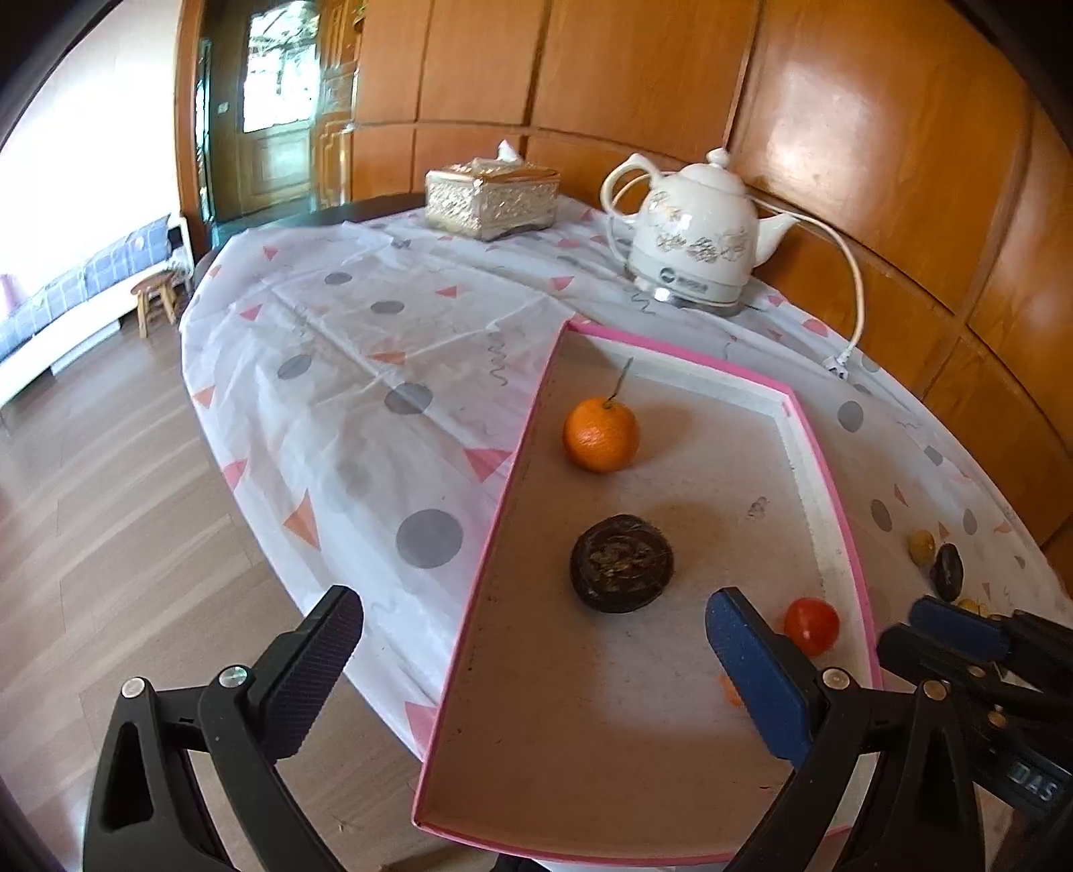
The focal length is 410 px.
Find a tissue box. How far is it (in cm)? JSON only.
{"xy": [493, 196], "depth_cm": 45.4}
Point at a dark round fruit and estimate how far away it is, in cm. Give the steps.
Pixel: (622, 564)
Opposite edges: (595, 523), (645, 606)
Size in the image = √((645 − 595)² + (606 − 523)²) = 97 px
Actual size ≈ 4.1 cm
Distance = focal length × actual size / size in the image = 410 × 4.1 / 97 = 17.3 cm
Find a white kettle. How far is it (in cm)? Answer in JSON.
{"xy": [698, 242], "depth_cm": 36.8}
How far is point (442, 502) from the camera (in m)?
0.20
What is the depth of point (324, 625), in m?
0.09
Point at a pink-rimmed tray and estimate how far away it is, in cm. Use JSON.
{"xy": [825, 486], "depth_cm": 21.0}
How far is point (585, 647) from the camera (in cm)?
15.6
